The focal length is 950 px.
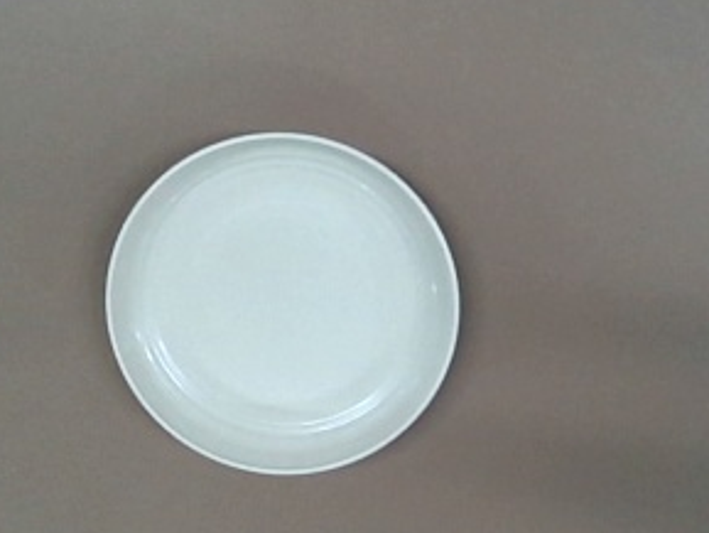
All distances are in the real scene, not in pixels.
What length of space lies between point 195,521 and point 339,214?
0.22 m

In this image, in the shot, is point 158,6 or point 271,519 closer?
point 158,6

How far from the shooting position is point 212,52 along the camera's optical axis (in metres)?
0.53

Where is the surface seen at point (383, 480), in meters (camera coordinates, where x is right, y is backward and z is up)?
(0.018, -0.579, -0.131)

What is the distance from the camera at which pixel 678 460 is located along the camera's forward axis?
0.57 metres

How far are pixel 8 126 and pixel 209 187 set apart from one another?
121 millimetres

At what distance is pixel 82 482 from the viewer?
0.59m

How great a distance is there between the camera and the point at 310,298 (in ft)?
1.81

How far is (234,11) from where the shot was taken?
0.52 meters

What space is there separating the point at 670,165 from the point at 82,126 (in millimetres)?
333

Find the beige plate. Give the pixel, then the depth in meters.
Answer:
[280, 305], 0.554 meters

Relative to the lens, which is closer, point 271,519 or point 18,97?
point 18,97

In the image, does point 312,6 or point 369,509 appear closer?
point 312,6

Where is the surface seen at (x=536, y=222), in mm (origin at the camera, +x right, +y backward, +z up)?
(103, -541, 25)

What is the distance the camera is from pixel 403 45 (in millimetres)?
524

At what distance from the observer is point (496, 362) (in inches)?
22.02

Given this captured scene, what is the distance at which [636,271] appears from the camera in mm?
544

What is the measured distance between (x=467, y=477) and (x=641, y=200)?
195mm
